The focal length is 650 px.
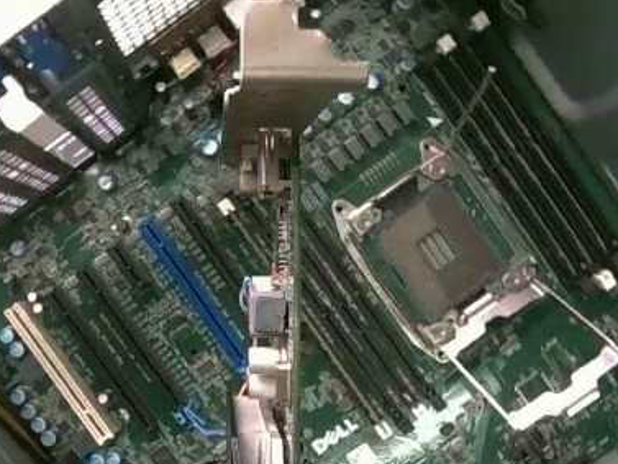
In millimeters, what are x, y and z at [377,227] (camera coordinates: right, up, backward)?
(35, 2, -346)

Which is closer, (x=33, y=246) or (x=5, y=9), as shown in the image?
(x=5, y=9)

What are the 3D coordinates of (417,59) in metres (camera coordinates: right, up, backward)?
(0.055, 0.088, -0.354)

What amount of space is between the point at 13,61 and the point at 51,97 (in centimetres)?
1.7

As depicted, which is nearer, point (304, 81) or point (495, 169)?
point (304, 81)

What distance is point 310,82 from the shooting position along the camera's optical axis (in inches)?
4.73

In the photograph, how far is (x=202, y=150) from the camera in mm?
334

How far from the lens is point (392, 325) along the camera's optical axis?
0.345m

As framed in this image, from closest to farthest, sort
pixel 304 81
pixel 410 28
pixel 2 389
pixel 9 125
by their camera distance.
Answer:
1. pixel 304 81
2. pixel 9 125
3. pixel 2 389
4. pixel 410 28

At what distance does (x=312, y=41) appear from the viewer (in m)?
0.121

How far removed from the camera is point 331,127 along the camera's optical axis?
0.348m

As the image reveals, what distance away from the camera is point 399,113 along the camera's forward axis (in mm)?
346

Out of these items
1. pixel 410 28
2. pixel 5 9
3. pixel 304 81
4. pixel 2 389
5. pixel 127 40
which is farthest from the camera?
pixel 410 28

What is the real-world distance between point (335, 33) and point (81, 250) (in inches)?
6.88

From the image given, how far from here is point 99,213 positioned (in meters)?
0.333

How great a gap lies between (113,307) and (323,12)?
0.188 meters

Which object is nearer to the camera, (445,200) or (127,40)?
(127,40)

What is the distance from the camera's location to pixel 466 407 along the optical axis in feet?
1.140

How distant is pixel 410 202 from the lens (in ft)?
1.144

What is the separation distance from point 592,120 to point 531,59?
0.143 ft

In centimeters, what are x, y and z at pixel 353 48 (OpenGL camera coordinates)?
(2.2, 9.5, -35.2)

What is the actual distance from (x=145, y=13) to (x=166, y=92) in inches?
2.62

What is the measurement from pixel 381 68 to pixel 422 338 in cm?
14.3
